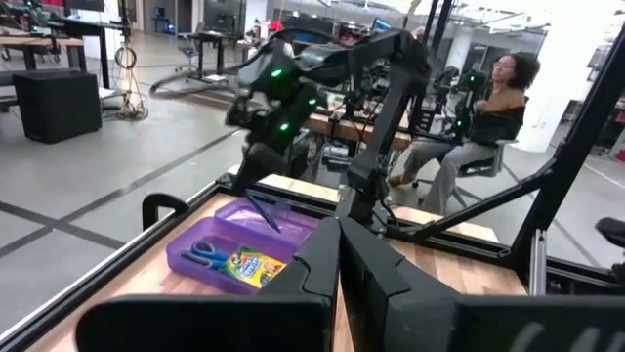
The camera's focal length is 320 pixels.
Prompt: When you look at this photo, can you tell me which of the two, the crayon box seen at (248,266) or the spot at pixel (473,278), is positioned farther away from the camera that took it?
Response: The spot at pixel (473,278)

Prompt: How far is the spot at pixel (218,213) from me, looking through this camera?
Response: 66.5 cm

Prompt: How far apart are the spot at pixel (473,278) and the crayon box seen at (248,266) in real space, point to point?
Response: 46.1 cm

Prompt: is the camera less than 500 cm away from the spot at pixel (585,240)
Return a boolean.
Response: True

Prompt: Is the spot at pixel (44,109) further away from the camera than the spot at pixel (449,242)? Return a boolean.
Response: True

